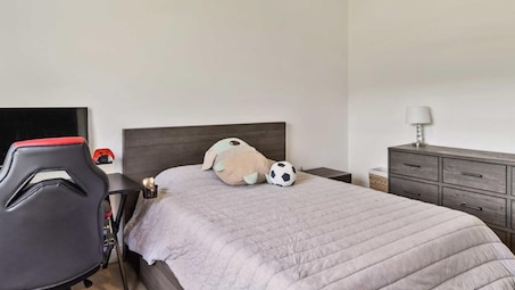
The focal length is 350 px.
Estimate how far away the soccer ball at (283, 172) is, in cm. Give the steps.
Edge pixels: (266, 176), (297, 176)
True span ≈ 24.9 cm
Apparent span = 297 - 266 = 31 px
Depth = focal length · true span / apparent span = 350 · 24.9 / 31 = 281.1 cm
